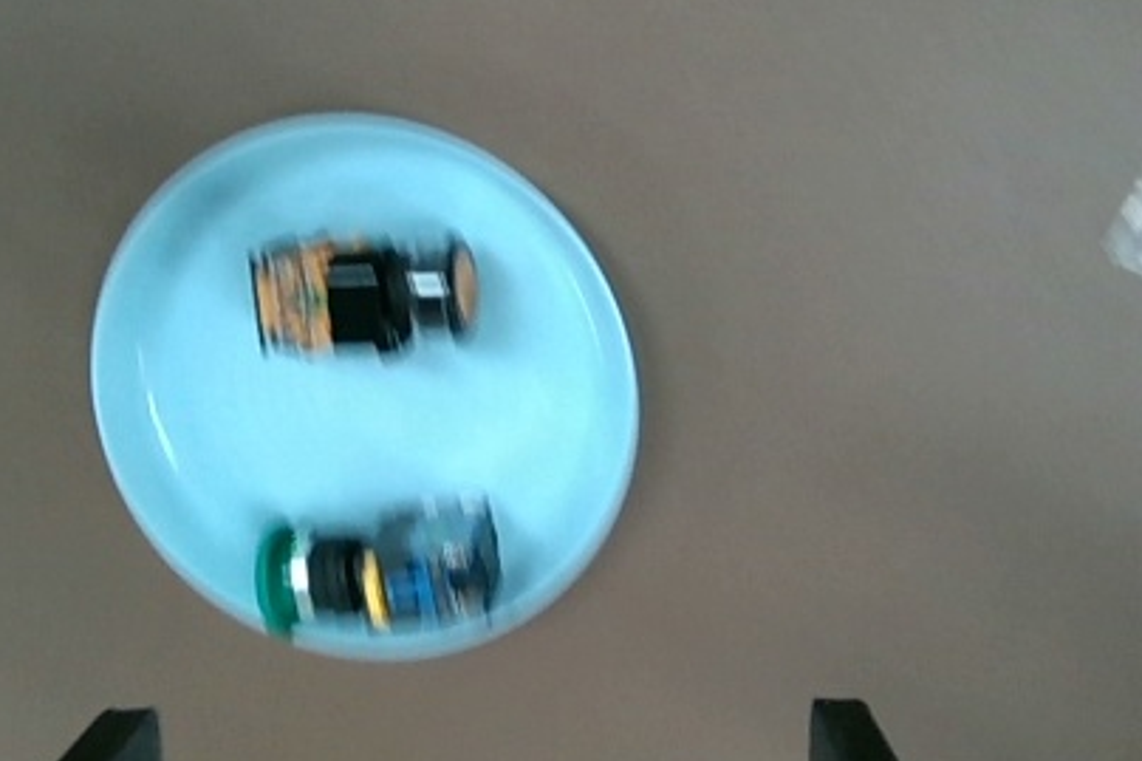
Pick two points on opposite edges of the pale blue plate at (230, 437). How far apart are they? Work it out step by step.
True size ≈ 18.4 cm
Edges: (94, 386), (634, 386)
Apparent size = 634 - 94 = 540 px
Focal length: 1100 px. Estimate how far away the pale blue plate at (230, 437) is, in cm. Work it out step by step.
Depth = focal length · true size / apparent size = 1100 · 18.4 / 540 = 37.5 cm
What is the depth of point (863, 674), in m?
0.39
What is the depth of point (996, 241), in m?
0.35
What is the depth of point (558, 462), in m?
0.38
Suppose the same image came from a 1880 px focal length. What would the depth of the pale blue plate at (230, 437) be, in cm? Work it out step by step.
Depth = focal length · true size / apparent size = 1880 · 18.4 / 540 = 64.1 cm
